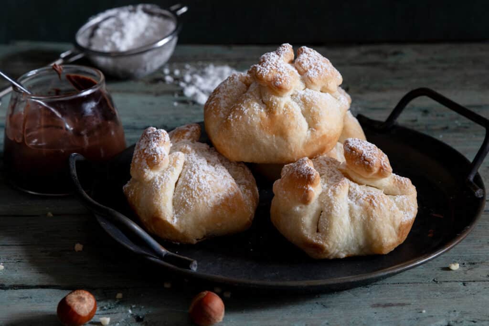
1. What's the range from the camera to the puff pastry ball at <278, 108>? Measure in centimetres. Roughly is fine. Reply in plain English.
Close to 46 cm.
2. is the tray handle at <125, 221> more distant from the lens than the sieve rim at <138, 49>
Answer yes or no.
no
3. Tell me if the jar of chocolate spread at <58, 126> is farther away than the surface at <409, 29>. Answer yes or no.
no
